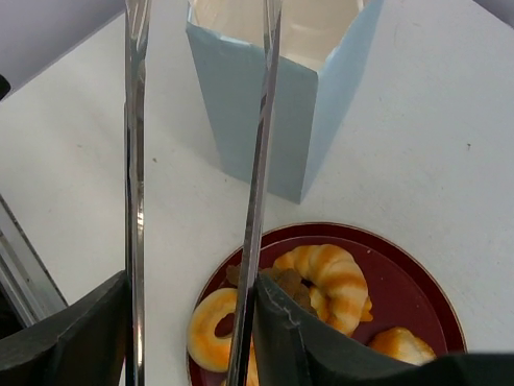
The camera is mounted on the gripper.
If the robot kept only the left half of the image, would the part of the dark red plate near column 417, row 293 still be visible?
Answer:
no
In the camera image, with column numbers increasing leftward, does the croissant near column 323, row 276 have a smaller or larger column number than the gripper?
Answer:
smaller
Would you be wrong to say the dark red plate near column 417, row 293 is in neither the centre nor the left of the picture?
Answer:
no
